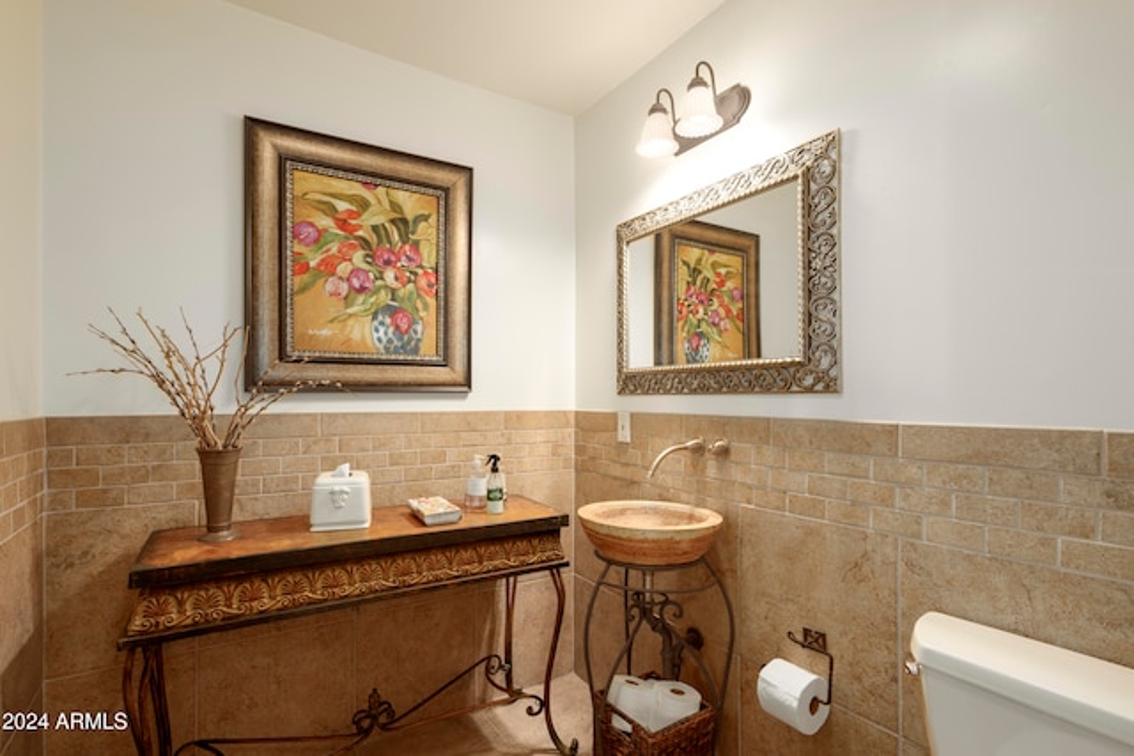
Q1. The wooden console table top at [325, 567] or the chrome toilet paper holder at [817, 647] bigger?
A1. The wooden console table top.

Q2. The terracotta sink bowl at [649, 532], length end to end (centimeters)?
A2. Roughly 32 cm.

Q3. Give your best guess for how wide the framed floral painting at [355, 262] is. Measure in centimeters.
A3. Roughly 71 cm.

